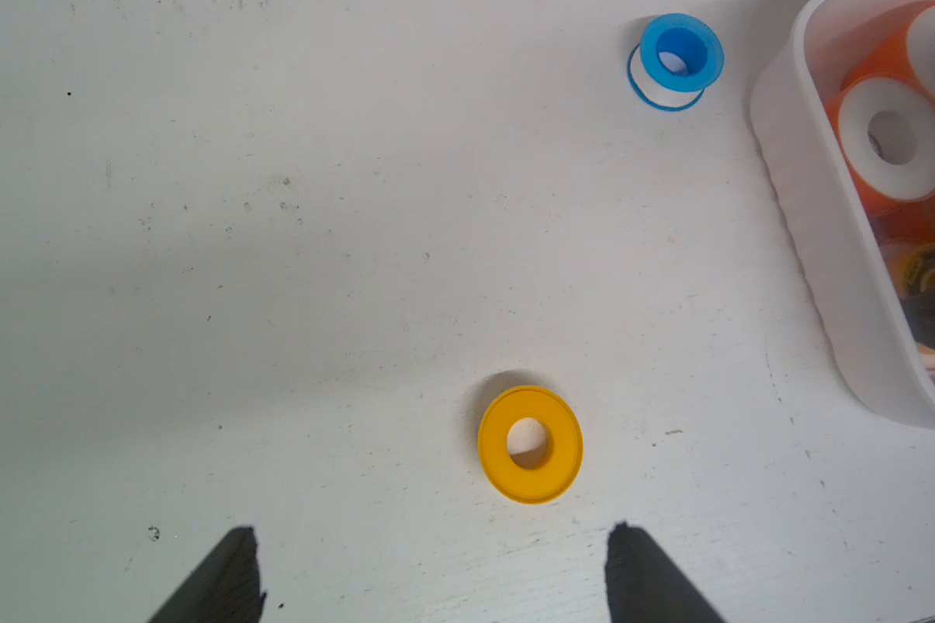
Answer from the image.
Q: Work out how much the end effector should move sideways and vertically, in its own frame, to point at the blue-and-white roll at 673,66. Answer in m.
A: Move 0.151 m right and 0.037 m up.
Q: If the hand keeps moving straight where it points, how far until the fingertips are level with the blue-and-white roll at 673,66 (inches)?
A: That'd be 12.2 in.
